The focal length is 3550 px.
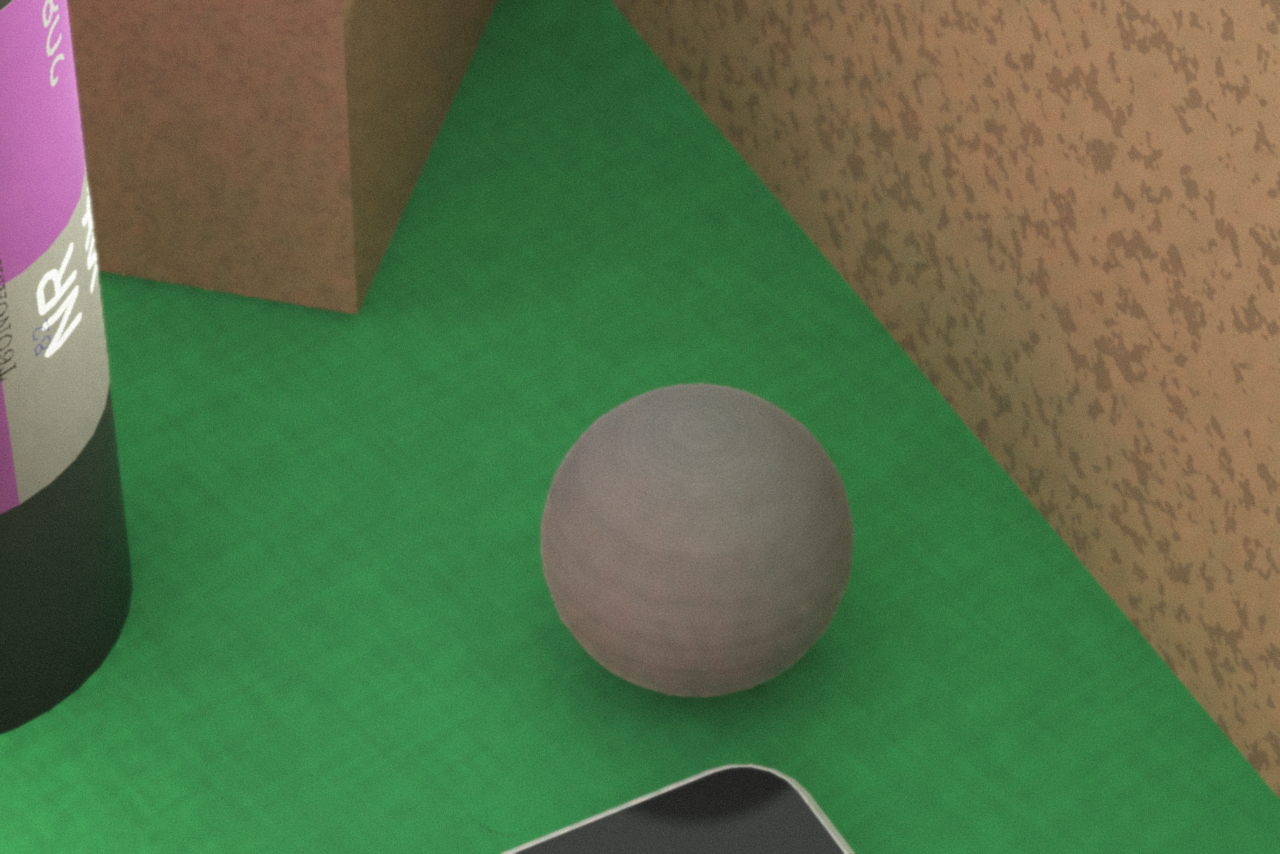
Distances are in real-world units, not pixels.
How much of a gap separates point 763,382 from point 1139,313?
0.08 metres

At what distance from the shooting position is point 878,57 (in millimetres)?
525

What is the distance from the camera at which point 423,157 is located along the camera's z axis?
57.6cm

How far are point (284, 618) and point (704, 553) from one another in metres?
0.07

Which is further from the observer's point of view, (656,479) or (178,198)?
(178,198)

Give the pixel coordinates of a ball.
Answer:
[697, 540]

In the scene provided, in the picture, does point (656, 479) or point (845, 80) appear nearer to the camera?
point (656, 479)

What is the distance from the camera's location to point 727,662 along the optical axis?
0.47 metres

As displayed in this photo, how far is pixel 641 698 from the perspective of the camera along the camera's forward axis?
494 mm

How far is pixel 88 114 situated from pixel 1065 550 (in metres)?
0.16

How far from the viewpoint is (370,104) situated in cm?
53.6

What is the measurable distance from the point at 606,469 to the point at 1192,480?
0.08 meters

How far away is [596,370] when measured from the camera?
0.54 m

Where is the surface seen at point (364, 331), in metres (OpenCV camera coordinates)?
(-0.043, -0.015, 0.549)

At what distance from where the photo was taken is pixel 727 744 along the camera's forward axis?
48.8cm

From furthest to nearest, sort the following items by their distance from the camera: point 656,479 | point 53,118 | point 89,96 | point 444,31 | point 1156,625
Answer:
point 444,31 > point 89,96 > point 1156,625 > point 656,479 > point 53,118

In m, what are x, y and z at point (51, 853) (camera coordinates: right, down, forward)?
(-0.078, 0.057, 0.472)

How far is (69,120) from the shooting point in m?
0.44
